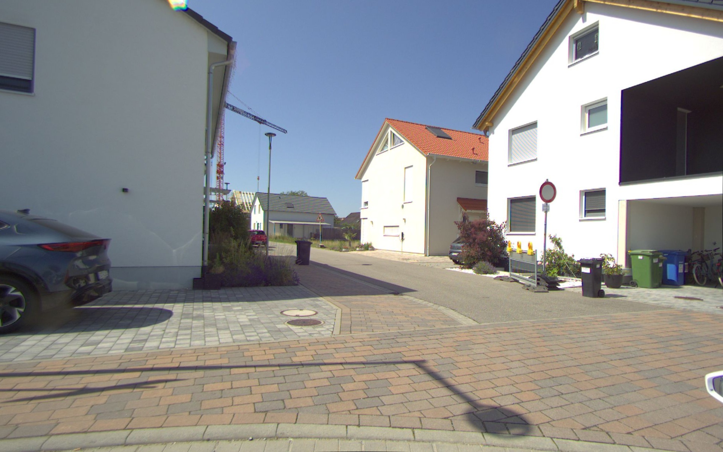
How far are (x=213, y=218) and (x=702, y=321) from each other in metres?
15.3

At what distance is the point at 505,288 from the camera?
32.7ft

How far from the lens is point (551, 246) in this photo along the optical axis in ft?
44.9

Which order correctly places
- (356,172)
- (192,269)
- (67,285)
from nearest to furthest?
(67,285), (192,269), (356,172)

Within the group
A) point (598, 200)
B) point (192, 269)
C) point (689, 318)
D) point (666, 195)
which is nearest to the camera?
point (689, 318)

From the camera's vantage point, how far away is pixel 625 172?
11915 mm

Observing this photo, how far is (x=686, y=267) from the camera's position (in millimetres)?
11653

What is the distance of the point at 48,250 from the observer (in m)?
4.96

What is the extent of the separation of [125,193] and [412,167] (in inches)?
673

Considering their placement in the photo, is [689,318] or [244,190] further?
[244,190]

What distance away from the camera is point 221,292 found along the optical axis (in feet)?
27.0

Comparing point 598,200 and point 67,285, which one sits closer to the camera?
point 67,285

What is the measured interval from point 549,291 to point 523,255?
1.56m

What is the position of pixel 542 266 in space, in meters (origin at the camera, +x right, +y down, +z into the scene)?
(6.37, 1.31, 13.24)

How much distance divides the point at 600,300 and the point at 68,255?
9865 millimetres

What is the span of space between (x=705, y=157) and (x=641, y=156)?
295 cm

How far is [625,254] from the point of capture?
11.8 meters

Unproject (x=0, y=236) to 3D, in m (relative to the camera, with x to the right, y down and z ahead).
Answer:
(-4.72, 0.10, 4.81)

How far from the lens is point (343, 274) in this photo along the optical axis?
12553 mm

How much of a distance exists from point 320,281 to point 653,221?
37.3 feet

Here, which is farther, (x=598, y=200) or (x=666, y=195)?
(x=598, y=200)

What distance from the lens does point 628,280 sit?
11114mm

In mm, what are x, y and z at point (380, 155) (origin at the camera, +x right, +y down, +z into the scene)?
(1157, -5160, 27160)
